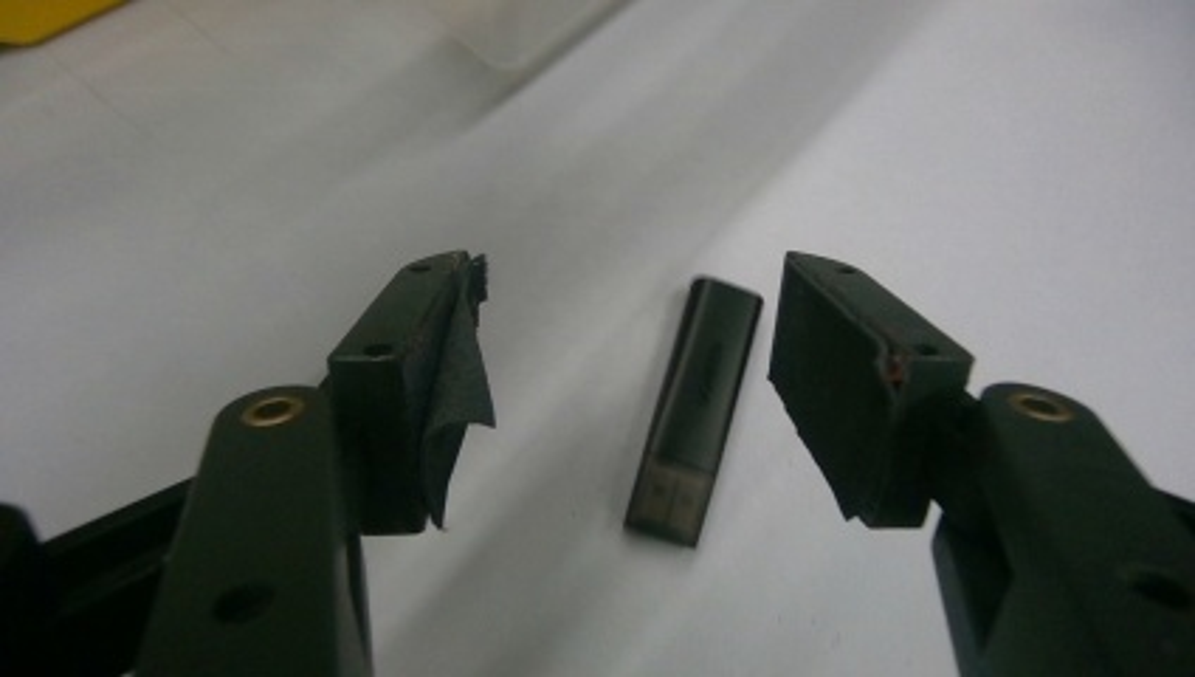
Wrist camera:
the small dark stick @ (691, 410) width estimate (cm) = 1.7
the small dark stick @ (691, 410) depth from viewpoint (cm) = 13.8
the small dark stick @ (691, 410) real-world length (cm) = 6.0
